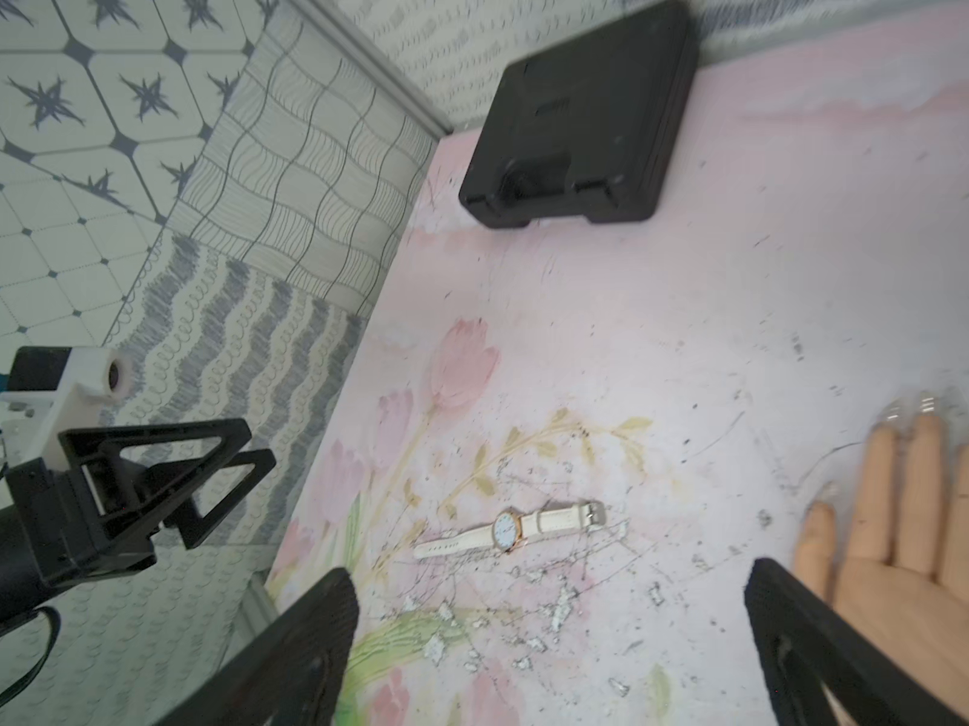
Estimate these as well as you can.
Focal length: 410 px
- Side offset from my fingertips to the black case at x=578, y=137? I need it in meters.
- right: 0.026 meters
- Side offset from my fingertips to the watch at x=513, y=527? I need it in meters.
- left: 0.031 meters
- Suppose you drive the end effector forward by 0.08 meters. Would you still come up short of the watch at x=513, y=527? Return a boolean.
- true
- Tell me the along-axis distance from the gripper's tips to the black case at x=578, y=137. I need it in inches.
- approximately 14.2 inches
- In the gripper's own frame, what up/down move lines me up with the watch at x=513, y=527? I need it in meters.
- down: 0.200 meters
